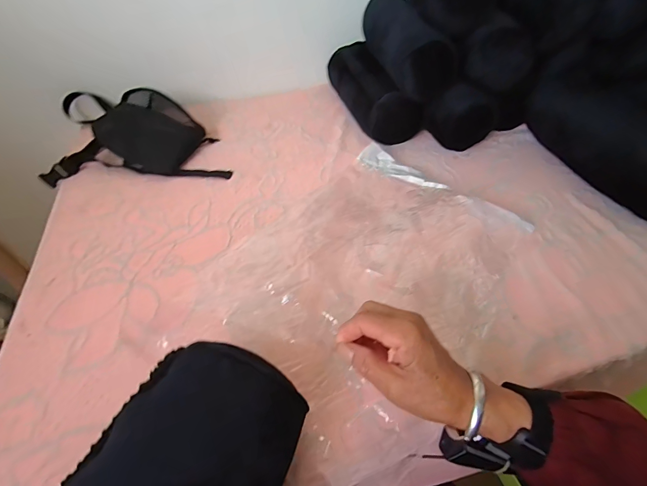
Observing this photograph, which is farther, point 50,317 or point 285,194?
point 285,194

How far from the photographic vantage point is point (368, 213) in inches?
20.07

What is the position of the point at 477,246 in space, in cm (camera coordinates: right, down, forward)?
(20.7, 0.4, 44.7)

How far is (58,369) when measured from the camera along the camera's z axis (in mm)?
386

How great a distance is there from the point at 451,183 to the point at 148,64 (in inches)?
33.90

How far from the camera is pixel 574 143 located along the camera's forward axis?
0.563 m

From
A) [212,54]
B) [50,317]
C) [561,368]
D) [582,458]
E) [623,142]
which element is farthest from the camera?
[212,54]

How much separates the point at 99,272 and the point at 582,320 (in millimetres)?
637

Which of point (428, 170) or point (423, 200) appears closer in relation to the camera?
point (423, 200)

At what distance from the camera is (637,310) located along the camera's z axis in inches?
16.31

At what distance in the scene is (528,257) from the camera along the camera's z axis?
47.2cm

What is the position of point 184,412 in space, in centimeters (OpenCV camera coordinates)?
(-9.7, 12.0, 24.3)

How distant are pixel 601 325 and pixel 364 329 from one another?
333 mm

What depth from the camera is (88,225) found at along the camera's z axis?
547 millimetres

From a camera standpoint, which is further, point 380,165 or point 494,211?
point 380,165

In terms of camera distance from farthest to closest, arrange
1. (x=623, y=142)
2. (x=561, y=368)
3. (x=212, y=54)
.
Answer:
(x=212, y=54), (x=623, y=142), (x=561, y=368)

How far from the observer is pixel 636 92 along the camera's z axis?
0.588m

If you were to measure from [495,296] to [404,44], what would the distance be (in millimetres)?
439

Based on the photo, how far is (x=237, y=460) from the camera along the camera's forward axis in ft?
0.797

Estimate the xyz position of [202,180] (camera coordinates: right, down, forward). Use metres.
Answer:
(-0.215, -0.112, 0.617)

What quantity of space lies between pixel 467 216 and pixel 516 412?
281 mm

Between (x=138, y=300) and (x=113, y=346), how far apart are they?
0.209ft

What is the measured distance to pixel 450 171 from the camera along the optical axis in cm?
62.5
